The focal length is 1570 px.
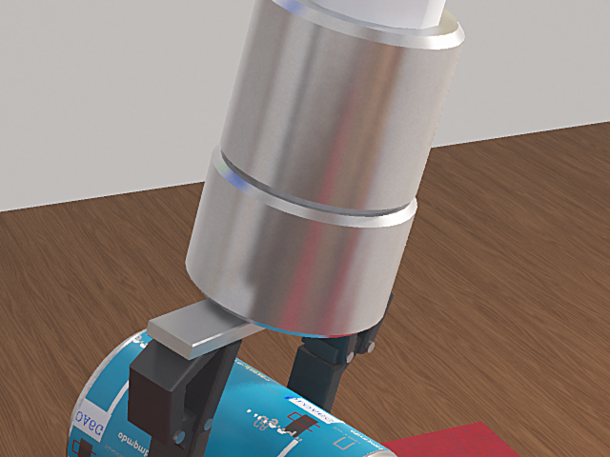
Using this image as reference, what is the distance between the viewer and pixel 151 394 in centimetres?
51.2

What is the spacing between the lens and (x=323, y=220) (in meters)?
0.51

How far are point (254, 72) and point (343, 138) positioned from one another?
37 mm

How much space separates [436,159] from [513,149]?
250 millimetres

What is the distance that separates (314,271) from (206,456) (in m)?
0.09

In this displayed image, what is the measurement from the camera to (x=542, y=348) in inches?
134.38

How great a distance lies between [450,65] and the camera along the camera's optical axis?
507mm

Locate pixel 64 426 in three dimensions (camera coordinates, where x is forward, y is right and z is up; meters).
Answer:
(3.127, -0.479, -0.394)

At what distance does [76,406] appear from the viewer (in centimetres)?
58.2

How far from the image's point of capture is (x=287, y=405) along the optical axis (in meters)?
0.57

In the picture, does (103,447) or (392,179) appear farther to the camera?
(103,447)

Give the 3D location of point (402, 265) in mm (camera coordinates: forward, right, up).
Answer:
(3884, 242, -91)

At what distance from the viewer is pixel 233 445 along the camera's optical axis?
553 mm

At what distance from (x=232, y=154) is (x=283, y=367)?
2.85 metres

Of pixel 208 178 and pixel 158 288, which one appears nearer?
pixel 208 178

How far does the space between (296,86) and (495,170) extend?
4.09m

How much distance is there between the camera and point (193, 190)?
14.569 ft

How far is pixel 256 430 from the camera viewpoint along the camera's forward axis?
556mm

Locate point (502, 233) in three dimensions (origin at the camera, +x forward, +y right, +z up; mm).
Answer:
(4071, 513, -14)

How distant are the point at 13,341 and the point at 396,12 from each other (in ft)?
10.21

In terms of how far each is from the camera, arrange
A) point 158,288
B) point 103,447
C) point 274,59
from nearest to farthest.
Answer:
point 274,59
point 103,447
point 158,288

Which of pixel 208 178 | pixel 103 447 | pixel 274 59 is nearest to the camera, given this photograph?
pixel 274 59
